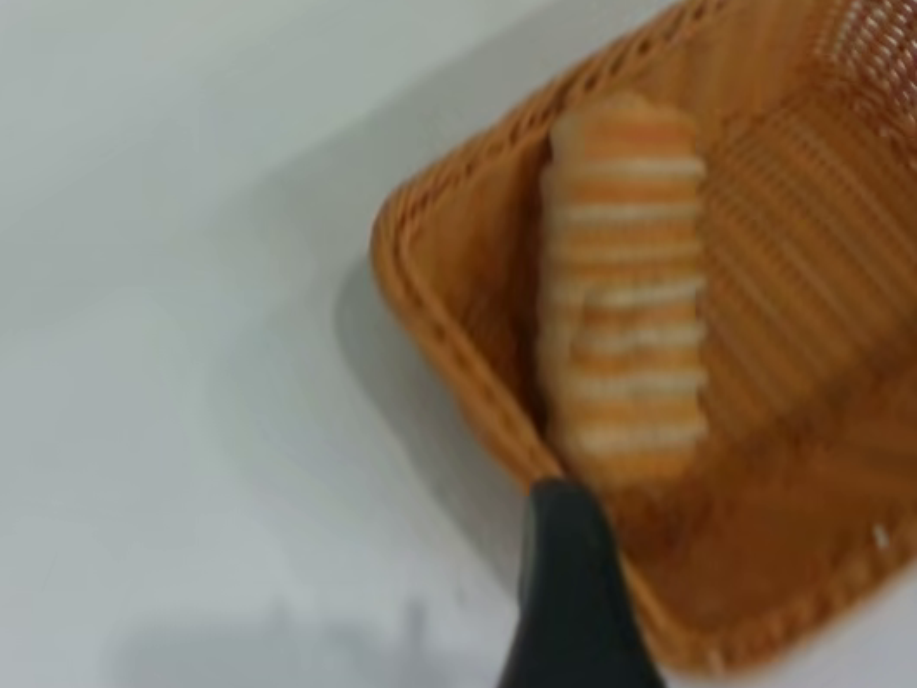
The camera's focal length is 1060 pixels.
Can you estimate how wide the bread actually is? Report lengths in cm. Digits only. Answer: 6.0
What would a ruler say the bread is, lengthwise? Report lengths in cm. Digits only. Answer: 14.7
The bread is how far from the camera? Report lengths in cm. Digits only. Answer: 38.6
